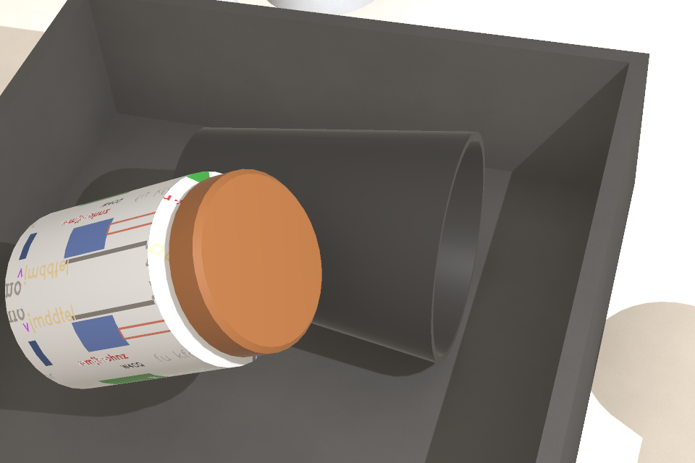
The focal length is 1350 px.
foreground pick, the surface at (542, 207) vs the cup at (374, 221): cup at (374, 221)
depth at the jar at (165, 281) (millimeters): 442
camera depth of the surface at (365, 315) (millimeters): 506
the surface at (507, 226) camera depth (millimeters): 597
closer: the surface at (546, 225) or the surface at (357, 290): surface at (357, 290)
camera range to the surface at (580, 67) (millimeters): 567
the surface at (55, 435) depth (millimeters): 535
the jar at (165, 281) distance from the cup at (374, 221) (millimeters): 88
